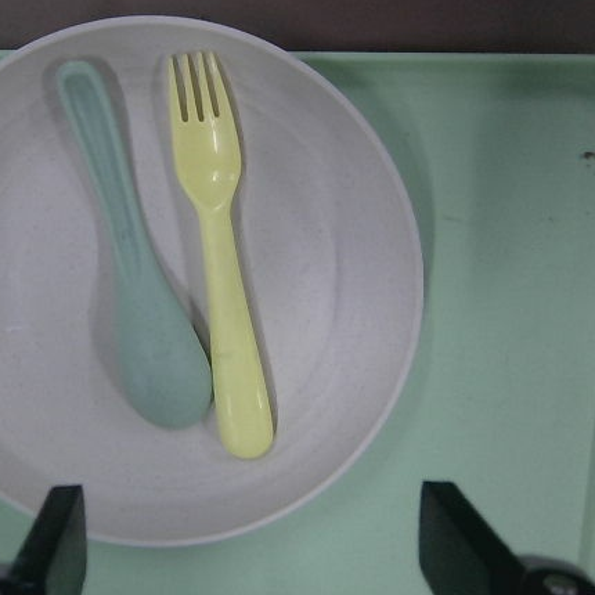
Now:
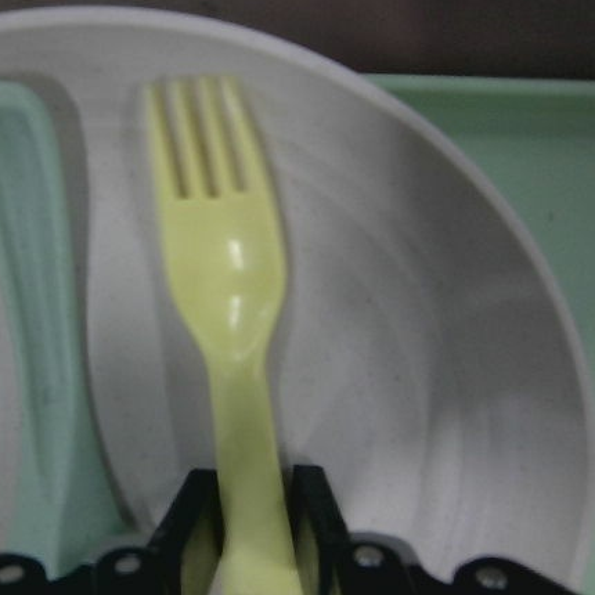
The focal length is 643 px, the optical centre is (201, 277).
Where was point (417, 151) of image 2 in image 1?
[312, 88]
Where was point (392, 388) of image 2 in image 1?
[314, 234]
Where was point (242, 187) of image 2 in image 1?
[218, 113]
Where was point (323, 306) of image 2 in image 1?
[272, 185]
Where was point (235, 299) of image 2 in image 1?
[214, 175]
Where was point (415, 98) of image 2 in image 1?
[322, 64]
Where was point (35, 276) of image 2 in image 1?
[110, 165]
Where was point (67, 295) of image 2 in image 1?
[127, 176]
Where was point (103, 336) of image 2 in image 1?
[147, 202]
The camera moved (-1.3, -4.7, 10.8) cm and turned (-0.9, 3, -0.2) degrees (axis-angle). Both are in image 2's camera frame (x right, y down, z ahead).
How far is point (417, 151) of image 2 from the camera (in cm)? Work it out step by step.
Match in image 1: (312, 88)
Lens distortion: small
Without the rotation = (312, 88) rotated by (0.9, -3, 0.2) degrees = (279, 79)
Disparity in x = 279 - 417 = -138 px
Pixels from centre = 279 - 201 = 78 px
Depth = (focal length · move right - pixels from centre · move ahead) / disparity = (643 · (-1.3) - 78 · 10.8) / (-138) = (-835.9 - 842.4) / (-138) = -1678.3 / (-138) = 12.2 cm
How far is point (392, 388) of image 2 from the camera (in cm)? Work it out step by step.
Match in image 1: (314, 234)
Lens distortion: small
Without the rotation = (314, 234) rotated by (0.9, -3, 0.2) degrees = (280, 225)
Disparity in y = 225 - 388 = -163 px
Pixels from centre = 225 - 277 = -52 px
Depth = (focal length · move down - pixels from centre · move ahead) / disparity = (643 · (-4.7) - (-52) · 10.8) / (-163) = (-3022.1 - (-561.6)) / (-163) = -2460.5 / (-163) = 15.1 cm
